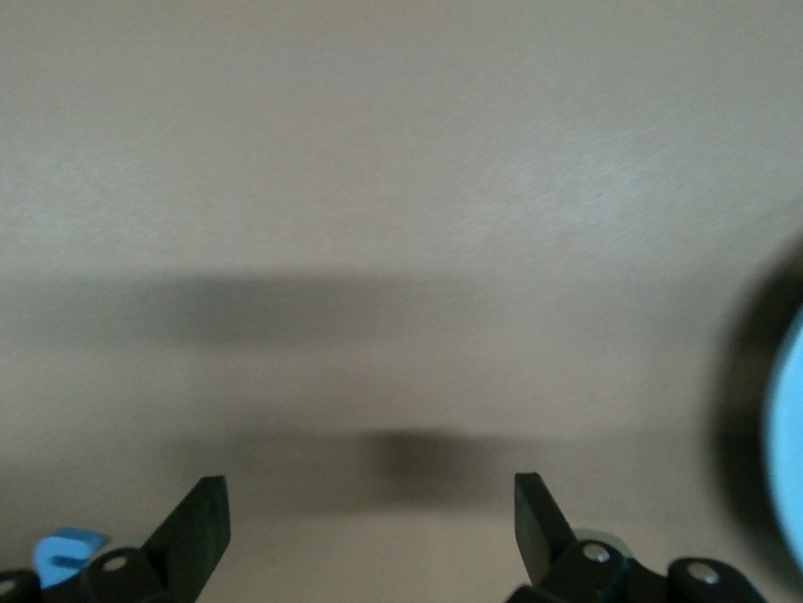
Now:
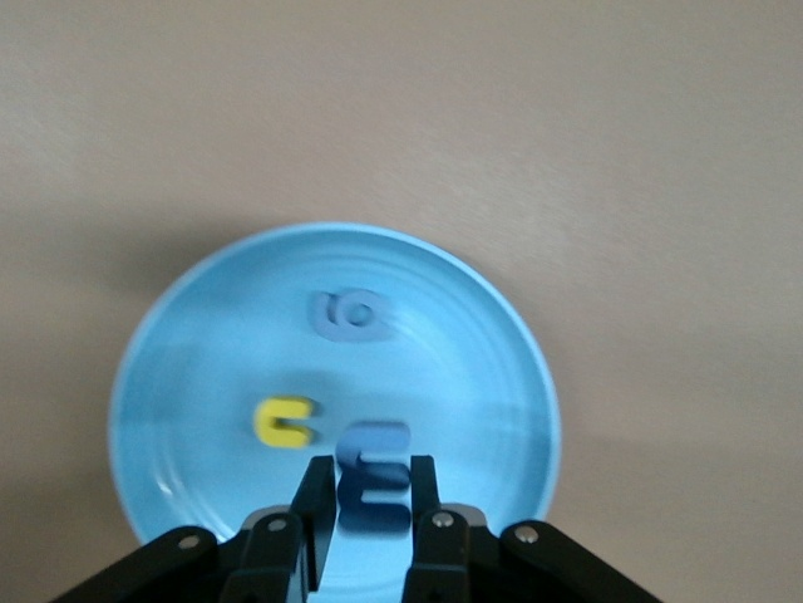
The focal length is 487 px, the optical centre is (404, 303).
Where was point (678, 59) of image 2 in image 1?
out of view
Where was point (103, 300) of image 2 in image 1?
[674, 312]
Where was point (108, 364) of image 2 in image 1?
[685, 384]
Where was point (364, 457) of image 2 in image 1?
moved
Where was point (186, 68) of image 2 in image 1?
[748, 30]
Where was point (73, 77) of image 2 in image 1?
[621, 69]
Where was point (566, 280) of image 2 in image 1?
out of view
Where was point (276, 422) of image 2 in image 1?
out of view
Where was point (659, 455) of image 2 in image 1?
out of view
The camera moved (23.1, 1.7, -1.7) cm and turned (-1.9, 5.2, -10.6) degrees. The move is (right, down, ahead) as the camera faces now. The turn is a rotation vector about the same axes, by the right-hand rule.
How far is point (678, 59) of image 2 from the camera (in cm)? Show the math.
In image 1: out of view, so can't triangulate
Estimated depth ~ 22.0 cm
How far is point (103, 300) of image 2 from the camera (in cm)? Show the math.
In image 1: (674, 312)
Lens distortion: small
Without the rotation = (674, 312) rotated by (1.9, -5.2, 10.6) degrees = (614, 339)
Shift in x = 614 - 103 = 511 px
Pixels from centre = 614 - 404 = 210 px
Depth = (focal length * move right - pixels from centre * move ahead) / shift = (487 * 23.1 - 210 * (-1.7)) / 511 = (11249.7 - (-357)) / 511 = 11606.7 / 511 = 22.7 cm
